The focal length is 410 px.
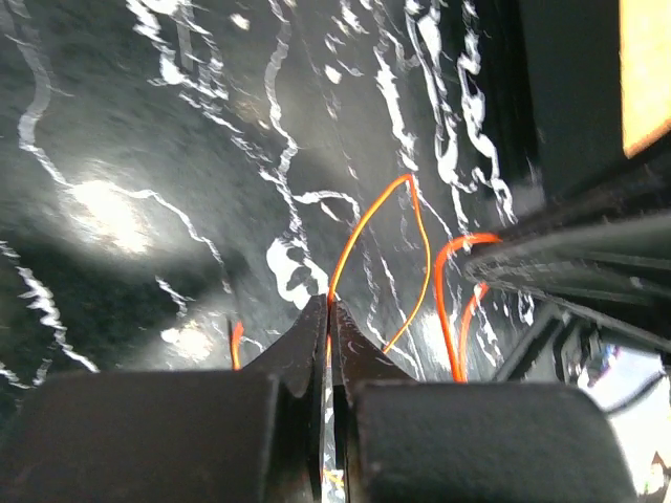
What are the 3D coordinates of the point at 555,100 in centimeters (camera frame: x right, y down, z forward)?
(13.7, -9.8, 25.4)

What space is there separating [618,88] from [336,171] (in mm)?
173

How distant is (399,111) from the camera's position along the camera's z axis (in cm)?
22.4

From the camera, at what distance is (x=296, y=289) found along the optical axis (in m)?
0.19

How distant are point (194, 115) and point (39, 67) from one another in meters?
0.05

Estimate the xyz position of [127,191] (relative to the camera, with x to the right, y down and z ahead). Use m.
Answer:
(-0.073, -0.022, 0.141)

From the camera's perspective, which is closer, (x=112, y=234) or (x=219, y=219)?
(x=112, y=234)

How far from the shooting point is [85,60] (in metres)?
0.13

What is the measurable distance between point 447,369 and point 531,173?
174 millimetres

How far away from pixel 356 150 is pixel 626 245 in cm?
12.4

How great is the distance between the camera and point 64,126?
0.13 meters

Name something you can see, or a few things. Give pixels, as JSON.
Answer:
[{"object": "thin orange cable", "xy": [363, 223]}]

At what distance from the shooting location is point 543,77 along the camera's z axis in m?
0.25

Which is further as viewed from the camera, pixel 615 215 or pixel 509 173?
pixel 509 173

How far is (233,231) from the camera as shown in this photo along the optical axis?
16.9 cm

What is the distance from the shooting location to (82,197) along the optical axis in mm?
133

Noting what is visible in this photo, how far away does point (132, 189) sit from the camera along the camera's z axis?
142 millimetres

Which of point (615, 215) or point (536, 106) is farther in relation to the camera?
point (536, 106)
